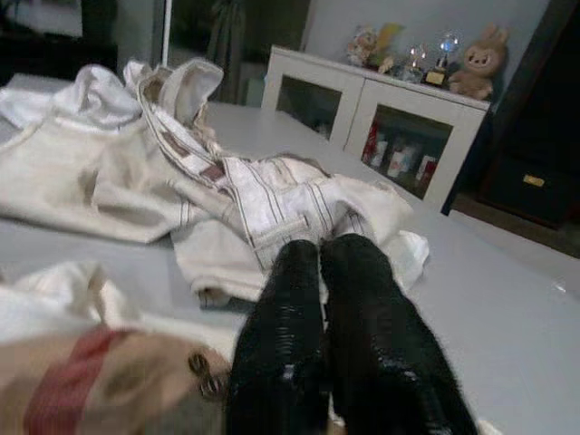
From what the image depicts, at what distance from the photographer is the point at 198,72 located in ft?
1.85

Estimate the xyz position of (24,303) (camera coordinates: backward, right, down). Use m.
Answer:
(-0.167, -0.121, 0.040)

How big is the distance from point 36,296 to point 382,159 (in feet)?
4.12

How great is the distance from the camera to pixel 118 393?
0.15 meters

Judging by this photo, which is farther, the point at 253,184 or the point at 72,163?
the point at 72,163

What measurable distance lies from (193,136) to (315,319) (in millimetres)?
509

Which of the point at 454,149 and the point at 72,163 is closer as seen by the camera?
the point at 72,163

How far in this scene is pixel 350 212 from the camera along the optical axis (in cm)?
33.4

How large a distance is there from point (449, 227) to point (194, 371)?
0.57m

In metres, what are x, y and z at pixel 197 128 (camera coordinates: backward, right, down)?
(-0.558, -0.140, -0.133)

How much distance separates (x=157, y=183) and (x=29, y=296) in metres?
0.26

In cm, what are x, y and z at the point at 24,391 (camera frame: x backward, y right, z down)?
(-13.0, -9.4, 6.3)

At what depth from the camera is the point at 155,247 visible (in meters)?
0.38

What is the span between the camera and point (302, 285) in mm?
75

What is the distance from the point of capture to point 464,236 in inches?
24.25

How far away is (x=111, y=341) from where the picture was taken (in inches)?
6.45

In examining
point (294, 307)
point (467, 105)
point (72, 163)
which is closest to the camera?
point (294, 307)

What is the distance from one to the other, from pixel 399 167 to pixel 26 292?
4.129 ft

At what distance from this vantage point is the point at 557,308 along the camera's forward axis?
0.47 m

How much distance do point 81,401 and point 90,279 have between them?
9.6 centimetres

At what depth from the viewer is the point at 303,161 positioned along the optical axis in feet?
1.40

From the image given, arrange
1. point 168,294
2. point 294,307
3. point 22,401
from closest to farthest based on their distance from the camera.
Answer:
1. point 294,307
2. point 22,401
3. point 168,294

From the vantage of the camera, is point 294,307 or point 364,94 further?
point 364,94
